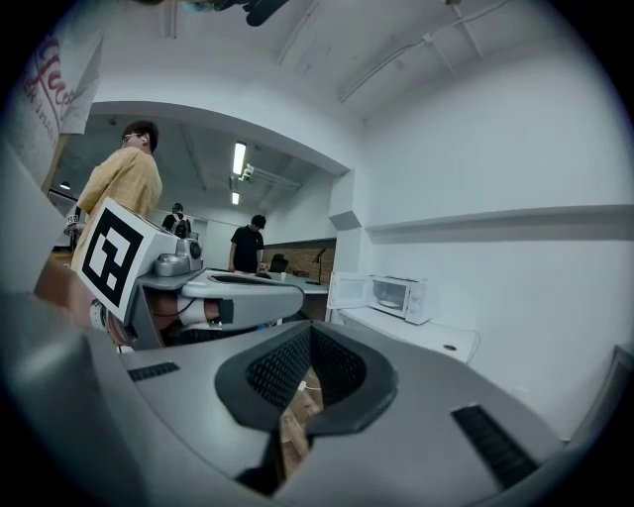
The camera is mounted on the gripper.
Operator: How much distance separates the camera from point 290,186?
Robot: 3.62 metres
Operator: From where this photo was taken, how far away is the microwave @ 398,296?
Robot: 1.15 metres
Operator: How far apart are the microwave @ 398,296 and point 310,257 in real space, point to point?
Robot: 1.87 metres
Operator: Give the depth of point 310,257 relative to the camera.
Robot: 2.81 metres
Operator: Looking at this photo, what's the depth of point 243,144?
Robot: 2.16 metres
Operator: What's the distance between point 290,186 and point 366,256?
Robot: 2.95 metres
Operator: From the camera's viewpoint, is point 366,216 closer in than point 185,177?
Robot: yes
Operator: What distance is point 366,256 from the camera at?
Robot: 1.53 metres
